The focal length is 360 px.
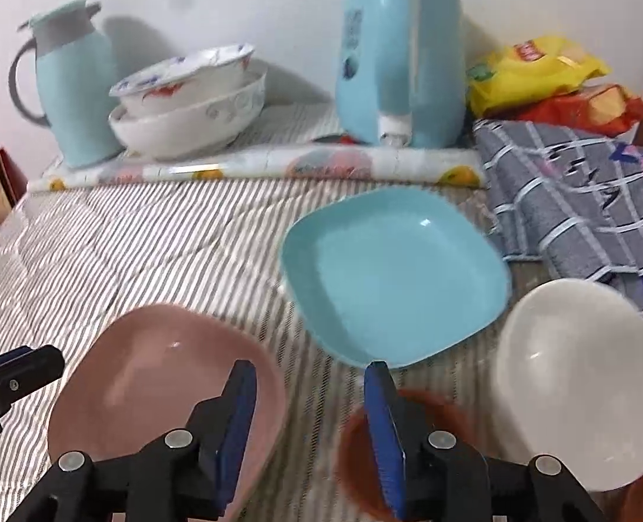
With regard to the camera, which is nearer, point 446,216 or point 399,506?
point 399,506

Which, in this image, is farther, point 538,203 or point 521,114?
point 521,114

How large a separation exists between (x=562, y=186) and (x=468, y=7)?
0.937 feet

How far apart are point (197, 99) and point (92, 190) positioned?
193 mm

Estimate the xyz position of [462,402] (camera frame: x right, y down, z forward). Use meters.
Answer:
(0.086, 0.085, 0.196)

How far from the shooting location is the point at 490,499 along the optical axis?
5.4cm

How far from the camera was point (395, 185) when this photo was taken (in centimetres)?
33.5

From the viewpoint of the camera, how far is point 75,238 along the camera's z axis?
0.332 metres

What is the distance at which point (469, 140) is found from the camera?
1.186 ft

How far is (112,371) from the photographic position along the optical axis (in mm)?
205

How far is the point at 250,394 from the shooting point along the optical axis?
100 millimetres

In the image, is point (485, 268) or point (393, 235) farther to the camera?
point (393, 235)

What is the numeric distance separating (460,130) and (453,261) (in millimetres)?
179

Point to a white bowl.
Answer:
[586,384]

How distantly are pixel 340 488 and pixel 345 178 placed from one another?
0.263 metres

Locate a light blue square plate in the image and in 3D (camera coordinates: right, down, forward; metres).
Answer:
[392, 278], at (0.050, 0.012, 0.253)

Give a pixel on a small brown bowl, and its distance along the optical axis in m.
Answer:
(356, 443), 0.168 m

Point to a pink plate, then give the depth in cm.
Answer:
(162, 390), 20.3 cm

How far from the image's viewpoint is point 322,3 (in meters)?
0.377

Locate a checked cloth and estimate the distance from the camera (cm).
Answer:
(609, 208), 23.9 cm

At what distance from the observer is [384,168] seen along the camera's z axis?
320 mm

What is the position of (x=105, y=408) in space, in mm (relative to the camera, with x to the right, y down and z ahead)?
(-141, 95, 191)

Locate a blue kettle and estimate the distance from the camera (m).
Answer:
[397,49], 0.233 m
